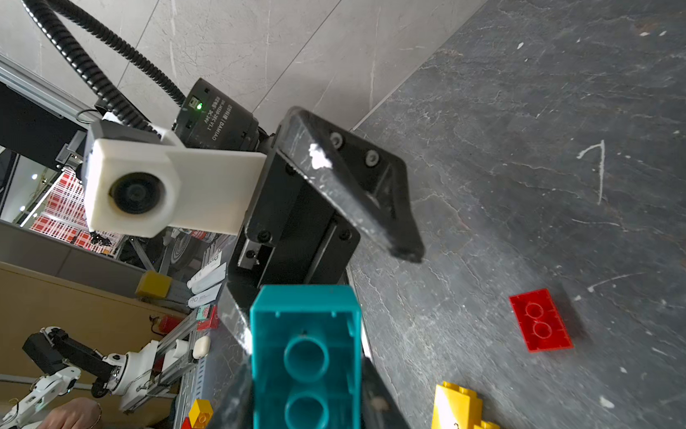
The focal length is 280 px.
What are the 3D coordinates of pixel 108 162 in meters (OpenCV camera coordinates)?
(-0.093, -0.019, 0.099)

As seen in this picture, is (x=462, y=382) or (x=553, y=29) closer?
(x=462, y=382)

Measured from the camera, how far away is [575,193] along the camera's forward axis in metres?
0.319

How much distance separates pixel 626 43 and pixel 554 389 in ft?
1.169

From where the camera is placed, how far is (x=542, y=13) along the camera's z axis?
439 millimetres

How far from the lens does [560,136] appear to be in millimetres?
352

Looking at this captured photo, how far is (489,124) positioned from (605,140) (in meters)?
0.127

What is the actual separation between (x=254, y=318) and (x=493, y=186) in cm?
37.5

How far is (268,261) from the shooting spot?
152mm

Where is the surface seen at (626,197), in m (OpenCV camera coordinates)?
(0.261, -0.015, 0.291)

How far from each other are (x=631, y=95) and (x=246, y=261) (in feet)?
1.363

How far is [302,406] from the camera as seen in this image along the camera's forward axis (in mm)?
76

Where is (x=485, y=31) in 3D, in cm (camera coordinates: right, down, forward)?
(23.9, -29.2, 50.2)

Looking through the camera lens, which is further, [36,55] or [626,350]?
[36,55]

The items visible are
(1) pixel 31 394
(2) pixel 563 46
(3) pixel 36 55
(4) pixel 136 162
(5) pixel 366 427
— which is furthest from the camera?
(1) pixel 31 394

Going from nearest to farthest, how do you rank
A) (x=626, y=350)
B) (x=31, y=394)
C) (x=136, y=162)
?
(x=136, y=162)
(x=626, y=350)
(x=31, y=394)

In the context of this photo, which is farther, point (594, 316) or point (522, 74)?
point (522, 74)

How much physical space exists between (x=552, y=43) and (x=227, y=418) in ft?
1.744

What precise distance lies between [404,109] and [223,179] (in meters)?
0.492

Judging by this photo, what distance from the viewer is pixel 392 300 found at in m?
0.402

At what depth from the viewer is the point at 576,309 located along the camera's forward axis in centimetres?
28.0

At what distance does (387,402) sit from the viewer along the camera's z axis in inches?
2.77

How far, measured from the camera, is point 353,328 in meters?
0.078
